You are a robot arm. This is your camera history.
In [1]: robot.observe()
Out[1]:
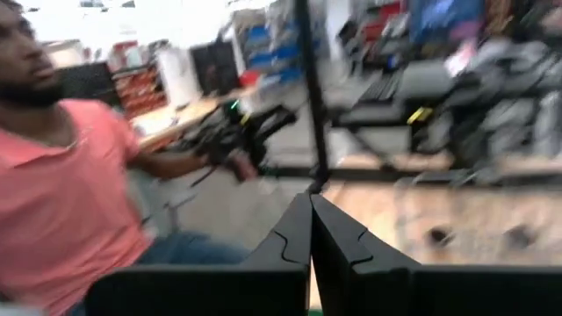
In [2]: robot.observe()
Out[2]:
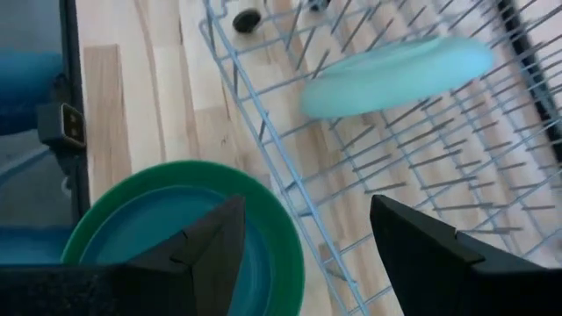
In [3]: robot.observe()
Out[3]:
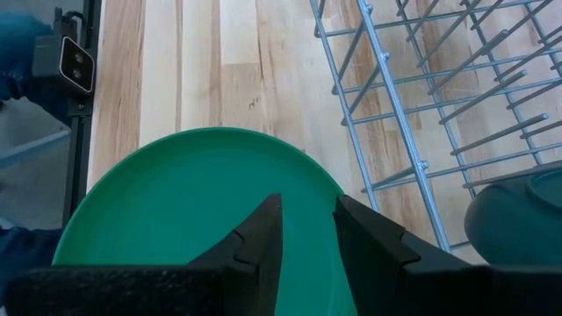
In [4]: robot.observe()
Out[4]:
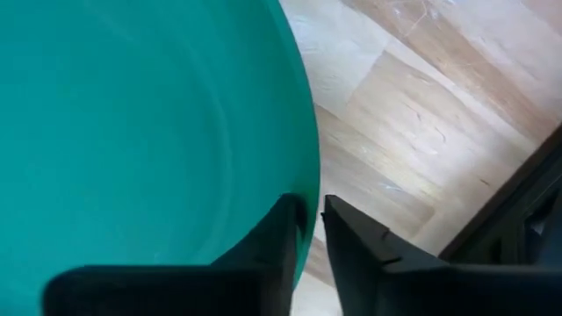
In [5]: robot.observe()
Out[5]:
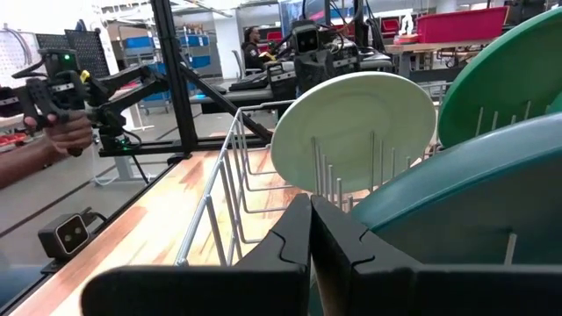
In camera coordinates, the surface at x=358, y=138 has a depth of 38.3 cm.
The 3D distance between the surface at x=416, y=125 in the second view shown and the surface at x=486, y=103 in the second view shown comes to 15.3 cm.
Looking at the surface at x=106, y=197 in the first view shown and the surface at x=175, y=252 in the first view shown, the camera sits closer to the surface at x=106, y=197 in the first view shown.
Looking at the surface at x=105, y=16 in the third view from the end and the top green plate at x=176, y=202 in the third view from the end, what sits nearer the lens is the top green plate at x=176, y=202 in the third view from the end.
